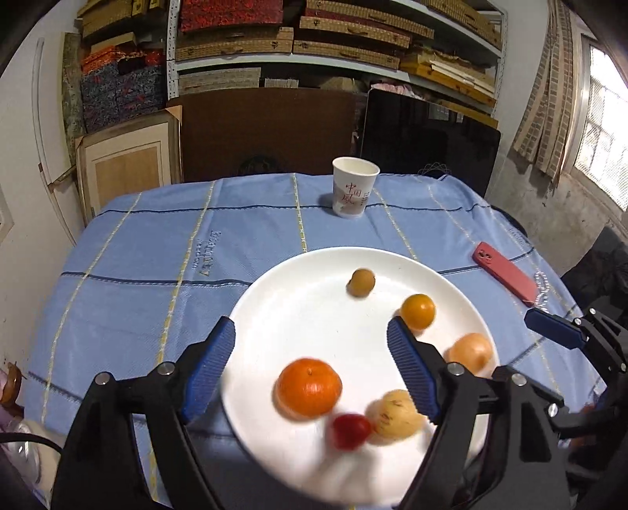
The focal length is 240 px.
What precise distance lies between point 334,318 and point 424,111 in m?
1.209

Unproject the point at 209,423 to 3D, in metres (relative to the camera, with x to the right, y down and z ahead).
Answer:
(-0.083, 0.135, 0.151)

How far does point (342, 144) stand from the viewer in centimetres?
111.1

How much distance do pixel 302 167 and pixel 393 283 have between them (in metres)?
1.011

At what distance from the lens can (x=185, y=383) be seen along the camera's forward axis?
66 mm

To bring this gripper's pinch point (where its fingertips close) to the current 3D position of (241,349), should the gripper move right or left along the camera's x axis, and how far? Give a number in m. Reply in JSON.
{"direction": "left", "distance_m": 0.056}

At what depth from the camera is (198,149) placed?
959mm

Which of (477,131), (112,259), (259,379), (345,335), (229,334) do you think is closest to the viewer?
(229,334)

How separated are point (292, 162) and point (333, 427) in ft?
3.762

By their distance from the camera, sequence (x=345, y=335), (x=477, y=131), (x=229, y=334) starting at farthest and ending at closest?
(x=477, y=131) → (x=345, y=335) → (x=229, y=334)

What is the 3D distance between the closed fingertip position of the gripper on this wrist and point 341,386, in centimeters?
6.8

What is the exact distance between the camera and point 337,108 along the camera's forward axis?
0.990 metres

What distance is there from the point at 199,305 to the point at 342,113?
1.113m

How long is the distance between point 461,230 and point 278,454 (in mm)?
460

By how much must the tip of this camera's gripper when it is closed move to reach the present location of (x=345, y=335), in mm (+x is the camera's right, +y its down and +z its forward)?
(35, 40, 93)

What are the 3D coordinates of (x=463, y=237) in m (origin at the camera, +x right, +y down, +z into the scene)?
(0.287, -0.040, 0.385)

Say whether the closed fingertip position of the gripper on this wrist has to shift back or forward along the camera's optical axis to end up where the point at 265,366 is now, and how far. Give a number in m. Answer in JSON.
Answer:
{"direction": "forward", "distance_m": 0.057}

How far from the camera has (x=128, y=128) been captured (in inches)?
30.45

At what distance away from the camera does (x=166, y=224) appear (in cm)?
33.4

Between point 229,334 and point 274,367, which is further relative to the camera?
point 274,367

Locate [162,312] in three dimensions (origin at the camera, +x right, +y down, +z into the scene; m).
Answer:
(-0.160, 0.058, 0.223)

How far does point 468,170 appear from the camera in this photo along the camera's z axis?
3.971ft

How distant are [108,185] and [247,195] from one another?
1.034 m

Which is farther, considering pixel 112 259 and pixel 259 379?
pixel 112 259

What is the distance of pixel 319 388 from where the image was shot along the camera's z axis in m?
0.145

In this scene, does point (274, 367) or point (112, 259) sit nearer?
point (274, 367)

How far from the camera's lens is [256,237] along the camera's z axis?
0.331 metres
